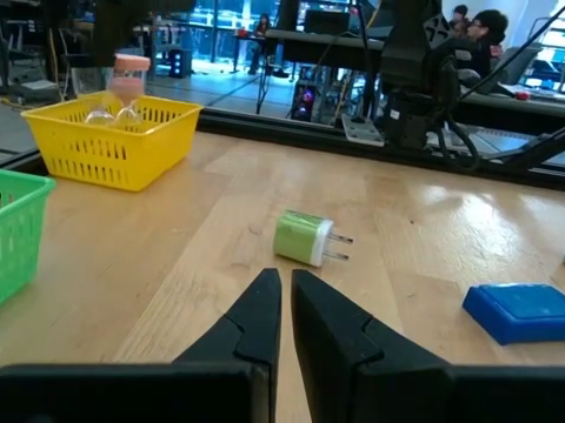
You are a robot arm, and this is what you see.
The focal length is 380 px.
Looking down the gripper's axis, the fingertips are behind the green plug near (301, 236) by 14 centimetres.
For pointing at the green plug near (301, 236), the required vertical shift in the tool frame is down.
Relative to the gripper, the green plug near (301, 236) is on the right.
